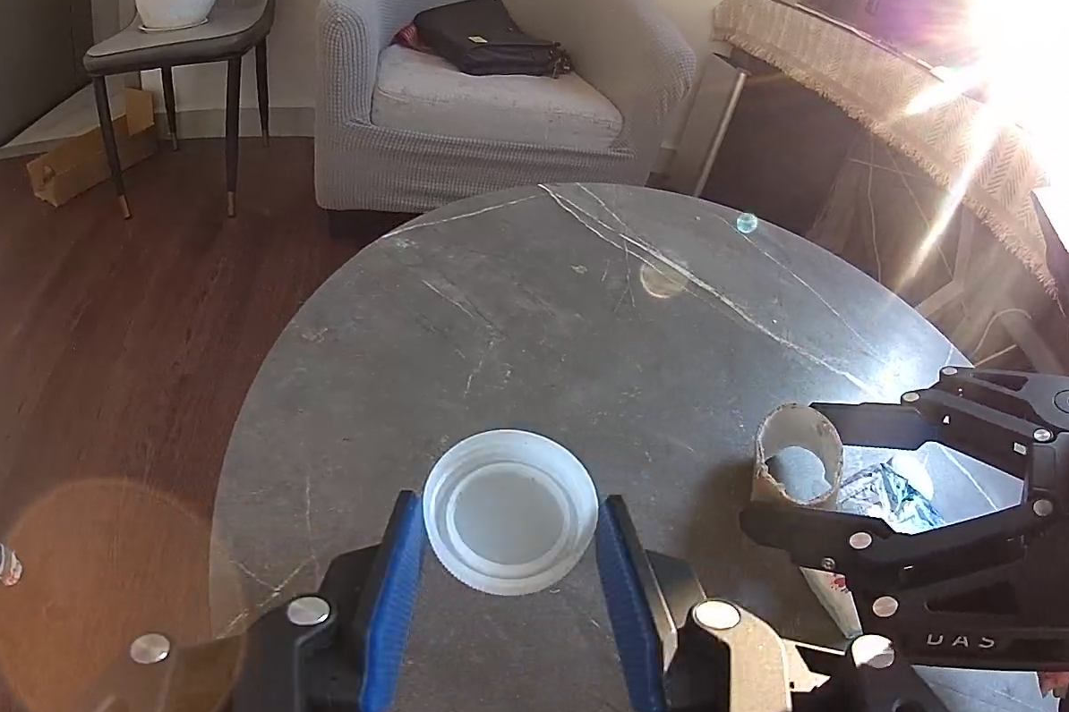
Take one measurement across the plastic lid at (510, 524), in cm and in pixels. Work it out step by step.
Physical size ≈ 3.9 cm
Opposite edges: (510, 429), (510, 597)
Apparent size = 597 - 429 = 168 px
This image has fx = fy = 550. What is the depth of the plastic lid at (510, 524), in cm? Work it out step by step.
Depth = focal length × physical size / apparent size = 550 × 3.9 / 168 = 12.8 cm
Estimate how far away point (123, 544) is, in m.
0.585
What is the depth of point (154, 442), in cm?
70.3
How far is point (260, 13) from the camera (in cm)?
97.4
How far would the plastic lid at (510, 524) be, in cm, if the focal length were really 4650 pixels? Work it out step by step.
Depth = focal length × physical size / apparent size = 4650 × 3.9 / 168 = 107.9 cm
